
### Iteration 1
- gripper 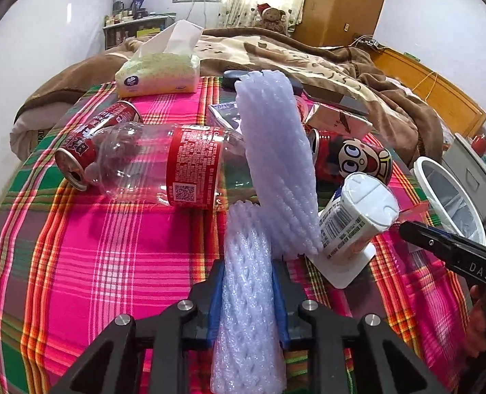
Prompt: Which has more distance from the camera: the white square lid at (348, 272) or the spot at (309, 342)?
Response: the white square lid at (348, 272)


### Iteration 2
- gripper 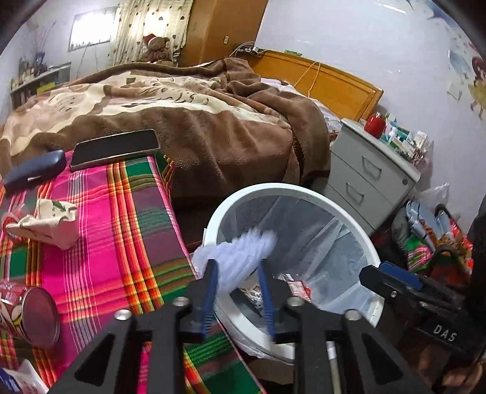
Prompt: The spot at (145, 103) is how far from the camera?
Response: 59.6 centimetres

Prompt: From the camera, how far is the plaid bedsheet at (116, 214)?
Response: 18.2 centimetres

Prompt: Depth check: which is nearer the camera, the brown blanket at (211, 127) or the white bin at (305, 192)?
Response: the white bin

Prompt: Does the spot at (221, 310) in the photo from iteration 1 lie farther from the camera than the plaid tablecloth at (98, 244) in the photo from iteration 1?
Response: no

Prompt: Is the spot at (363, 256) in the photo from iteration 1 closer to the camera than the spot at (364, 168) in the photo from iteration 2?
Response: yes

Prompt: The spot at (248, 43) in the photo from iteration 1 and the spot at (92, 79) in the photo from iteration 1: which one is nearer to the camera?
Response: the spot at (92, 79) in the photo from iteration 1

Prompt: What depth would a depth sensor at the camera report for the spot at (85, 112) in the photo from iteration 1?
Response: 25.2 centimetres

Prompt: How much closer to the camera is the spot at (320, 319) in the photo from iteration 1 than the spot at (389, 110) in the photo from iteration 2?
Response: 74.7 centimetres

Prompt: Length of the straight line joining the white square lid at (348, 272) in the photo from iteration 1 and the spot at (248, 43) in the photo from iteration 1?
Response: 116.8 centimetres

